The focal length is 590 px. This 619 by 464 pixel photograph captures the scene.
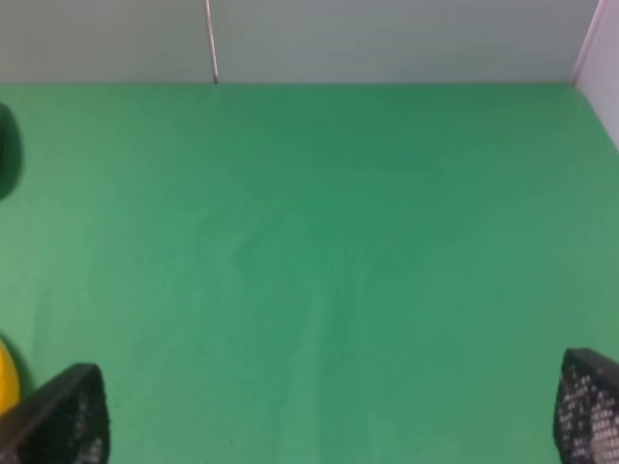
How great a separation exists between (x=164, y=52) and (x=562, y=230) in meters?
0.437

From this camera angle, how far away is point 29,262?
0.471 m

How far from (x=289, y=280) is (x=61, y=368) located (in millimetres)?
173

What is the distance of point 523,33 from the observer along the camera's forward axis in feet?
2.075

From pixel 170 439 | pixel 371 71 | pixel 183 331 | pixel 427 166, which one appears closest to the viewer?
pixel 170 439

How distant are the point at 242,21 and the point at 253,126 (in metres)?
0.109

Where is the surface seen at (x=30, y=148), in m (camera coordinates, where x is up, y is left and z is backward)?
(0.082, 0.268, -0.568)

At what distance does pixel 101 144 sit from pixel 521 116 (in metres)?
0.432

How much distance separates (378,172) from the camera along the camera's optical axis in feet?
1.837

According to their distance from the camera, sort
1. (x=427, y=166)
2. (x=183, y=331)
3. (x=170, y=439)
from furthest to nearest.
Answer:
1. (x=427, y=166)
2. (x=183, y=331)
3. (x=170, y=439)

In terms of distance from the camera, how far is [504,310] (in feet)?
1.479

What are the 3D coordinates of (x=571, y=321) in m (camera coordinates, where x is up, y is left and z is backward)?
(-0.066, -0.194, -0.444)

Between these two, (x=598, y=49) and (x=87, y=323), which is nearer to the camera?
(x=87, y=323)

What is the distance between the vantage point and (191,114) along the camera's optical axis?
616 mm

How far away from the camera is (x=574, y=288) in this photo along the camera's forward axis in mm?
467

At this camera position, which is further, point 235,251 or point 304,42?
point 304,42

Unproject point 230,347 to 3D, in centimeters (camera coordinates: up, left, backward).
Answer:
(-8.1, 5.8, -42.2)

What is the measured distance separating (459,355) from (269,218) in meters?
0.196

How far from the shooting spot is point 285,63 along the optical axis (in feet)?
2.125

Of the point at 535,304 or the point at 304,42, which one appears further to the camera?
the point at 304,42

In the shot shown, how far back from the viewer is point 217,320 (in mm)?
438

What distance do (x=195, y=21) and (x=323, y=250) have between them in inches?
11.50

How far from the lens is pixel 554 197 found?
0.541 m
